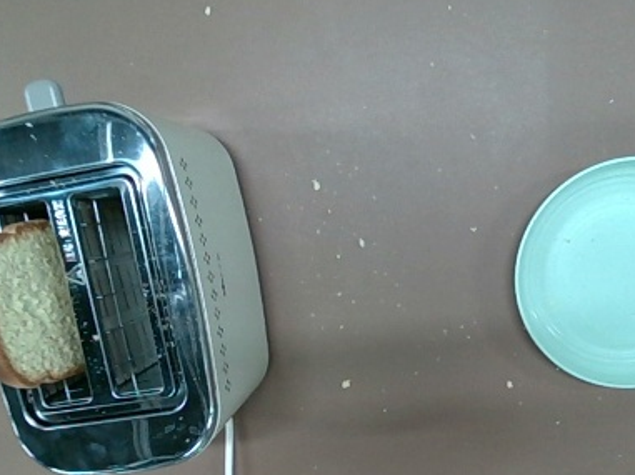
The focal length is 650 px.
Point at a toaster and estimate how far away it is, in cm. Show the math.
Position in the image: (219, 289)
Edge pixels: (75, 106), (158, 466)
Span in pixels = sqrt((158 - 75)**2 + (466 - 106)**2) = 369 px
True span ~ 24.3 cm
Distance from the camera = focal length * true span / span in pixels = 650 * 24.3 / 369 = 42.8 cm
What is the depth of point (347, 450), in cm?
62.1
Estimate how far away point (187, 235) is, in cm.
42.0
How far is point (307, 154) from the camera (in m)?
0.575
